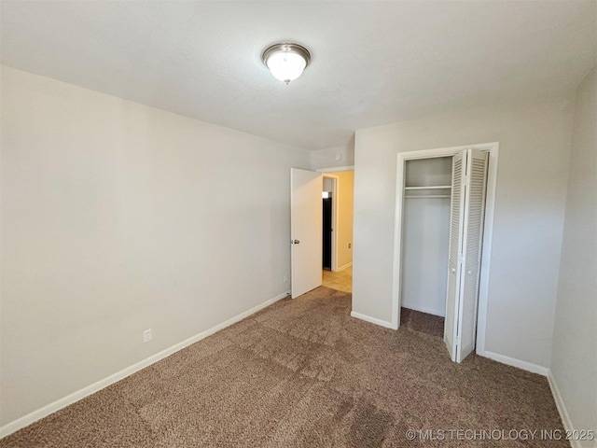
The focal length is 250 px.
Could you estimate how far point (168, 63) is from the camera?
161 cm

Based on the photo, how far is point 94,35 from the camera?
133cm

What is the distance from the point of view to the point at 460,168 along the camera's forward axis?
2398mm

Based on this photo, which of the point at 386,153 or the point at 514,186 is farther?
the point at 386,153

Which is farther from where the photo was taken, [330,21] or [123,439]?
[123,439]

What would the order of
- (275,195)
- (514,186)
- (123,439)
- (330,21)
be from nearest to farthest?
(330,21) → (123,439) → (514,186) → (275,195)

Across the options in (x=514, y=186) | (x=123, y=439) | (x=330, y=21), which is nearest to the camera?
(x=330, y=21)

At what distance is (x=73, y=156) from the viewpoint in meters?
1.92

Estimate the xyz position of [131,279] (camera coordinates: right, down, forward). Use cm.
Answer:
(-154, 51, 229)

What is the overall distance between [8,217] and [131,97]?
4.14 ft

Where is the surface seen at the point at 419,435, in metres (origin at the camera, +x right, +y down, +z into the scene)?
(0.82, 1.44, 1.68)

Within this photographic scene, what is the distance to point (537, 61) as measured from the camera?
5.20 ft

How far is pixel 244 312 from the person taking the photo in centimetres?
339

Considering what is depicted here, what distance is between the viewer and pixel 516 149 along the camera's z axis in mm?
2262

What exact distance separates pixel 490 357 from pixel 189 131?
388 centimetres

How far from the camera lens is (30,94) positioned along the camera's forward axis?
173 cm

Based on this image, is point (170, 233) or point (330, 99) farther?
point (170, 233)

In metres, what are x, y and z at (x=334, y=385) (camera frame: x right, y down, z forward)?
(0.31, 1.40, 2.15)

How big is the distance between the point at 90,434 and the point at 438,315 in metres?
3.82

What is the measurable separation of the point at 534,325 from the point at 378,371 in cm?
149

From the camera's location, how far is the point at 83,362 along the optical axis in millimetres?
2033

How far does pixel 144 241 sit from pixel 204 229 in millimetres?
647

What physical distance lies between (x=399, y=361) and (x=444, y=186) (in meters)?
2.08
